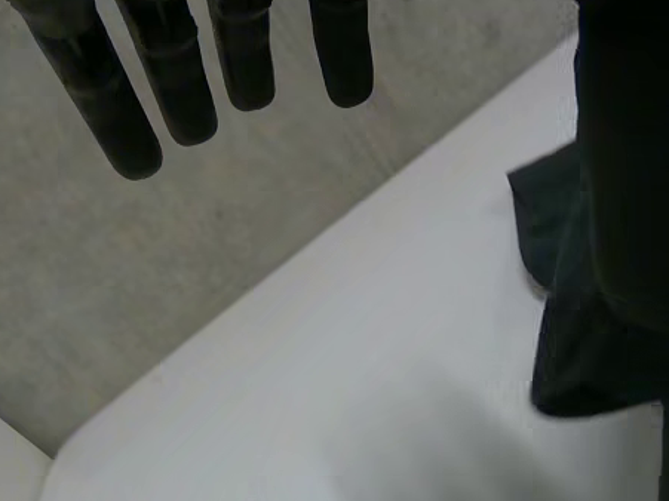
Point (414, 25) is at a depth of 73 cm.
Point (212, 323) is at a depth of 73 cm.
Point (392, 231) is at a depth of 61 cm.
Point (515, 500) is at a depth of 27 cm.
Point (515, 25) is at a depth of 76 cm.
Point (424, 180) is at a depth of 68 cm.
